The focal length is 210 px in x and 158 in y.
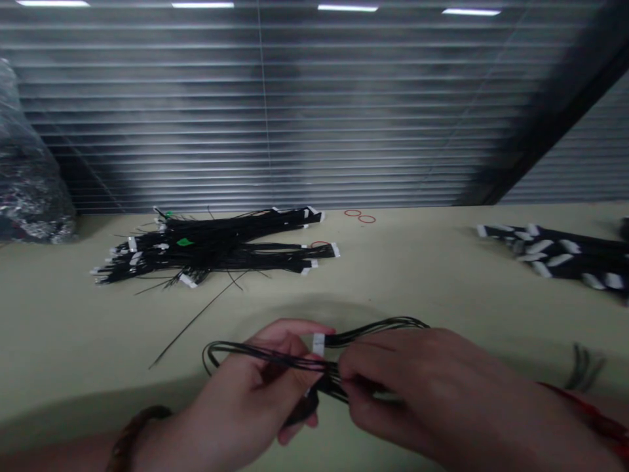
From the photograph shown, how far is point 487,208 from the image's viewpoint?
1.912 feet

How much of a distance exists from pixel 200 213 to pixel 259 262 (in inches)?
10.13

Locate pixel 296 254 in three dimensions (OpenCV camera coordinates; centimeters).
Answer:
(-3.0, 3.9, 32.6)

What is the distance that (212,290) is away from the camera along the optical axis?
0.26 m

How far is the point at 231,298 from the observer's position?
0.25 m

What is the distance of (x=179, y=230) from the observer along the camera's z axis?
1.144 feet

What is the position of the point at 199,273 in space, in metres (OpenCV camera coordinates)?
(-0.161, 0.070, 0.269)

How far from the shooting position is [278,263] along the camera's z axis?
311 millimetres

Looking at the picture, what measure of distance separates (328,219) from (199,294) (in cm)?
31.6

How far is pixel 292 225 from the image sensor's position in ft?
1.34

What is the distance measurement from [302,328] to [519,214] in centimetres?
63.2

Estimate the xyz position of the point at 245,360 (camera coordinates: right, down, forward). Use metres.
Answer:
(-0.048, 0.116, 0.139)

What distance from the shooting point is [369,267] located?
0.33 m

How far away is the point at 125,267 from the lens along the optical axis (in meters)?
0.26

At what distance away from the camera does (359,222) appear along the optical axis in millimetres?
466

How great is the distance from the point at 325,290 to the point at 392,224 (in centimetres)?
27.1
